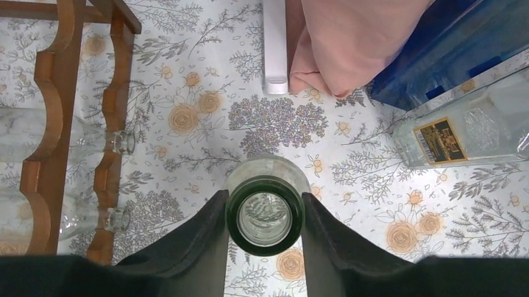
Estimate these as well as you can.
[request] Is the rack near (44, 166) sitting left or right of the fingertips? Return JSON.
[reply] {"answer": "left"}
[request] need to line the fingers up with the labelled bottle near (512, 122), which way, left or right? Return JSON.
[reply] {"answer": "right"}
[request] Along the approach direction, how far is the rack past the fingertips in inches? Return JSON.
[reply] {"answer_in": 3.5}
